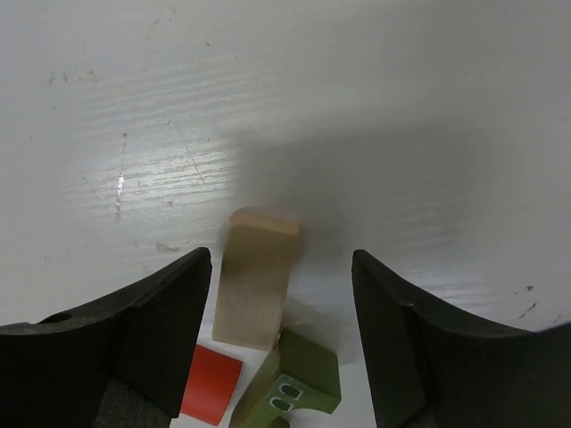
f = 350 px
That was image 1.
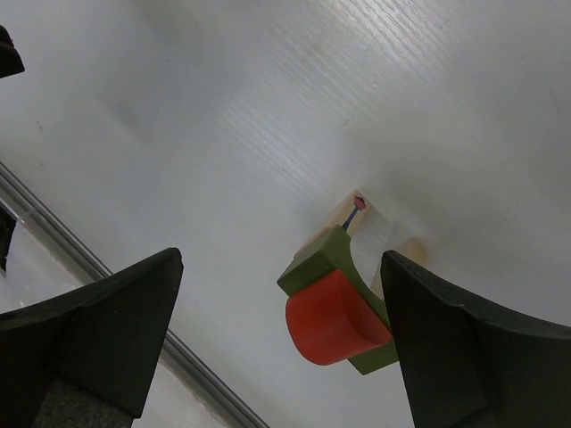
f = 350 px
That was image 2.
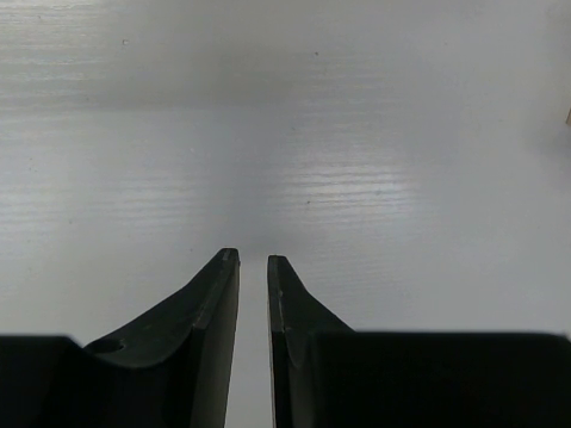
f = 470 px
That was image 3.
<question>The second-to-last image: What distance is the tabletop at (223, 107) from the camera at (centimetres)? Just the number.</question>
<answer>23.8</answer>
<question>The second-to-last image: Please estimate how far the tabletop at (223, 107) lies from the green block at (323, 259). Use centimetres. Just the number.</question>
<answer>14.2</answer>
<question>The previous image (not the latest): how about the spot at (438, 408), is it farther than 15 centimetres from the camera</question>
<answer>no</answer>
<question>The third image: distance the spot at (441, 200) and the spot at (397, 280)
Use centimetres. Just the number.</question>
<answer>5.2</answer>
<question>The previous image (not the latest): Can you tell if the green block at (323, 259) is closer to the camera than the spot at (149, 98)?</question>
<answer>yes</answer>
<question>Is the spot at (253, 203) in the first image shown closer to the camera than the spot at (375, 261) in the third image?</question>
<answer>yes</answer>
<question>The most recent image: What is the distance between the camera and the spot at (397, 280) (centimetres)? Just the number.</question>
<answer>27.3</answer>
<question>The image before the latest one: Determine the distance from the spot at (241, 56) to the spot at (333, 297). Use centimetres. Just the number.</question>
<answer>16.2</answer>
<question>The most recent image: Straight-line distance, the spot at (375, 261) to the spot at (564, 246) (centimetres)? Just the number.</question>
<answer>13.1</answer>
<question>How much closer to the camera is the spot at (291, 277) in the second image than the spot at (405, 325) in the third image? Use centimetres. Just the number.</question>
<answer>13.7</answer>
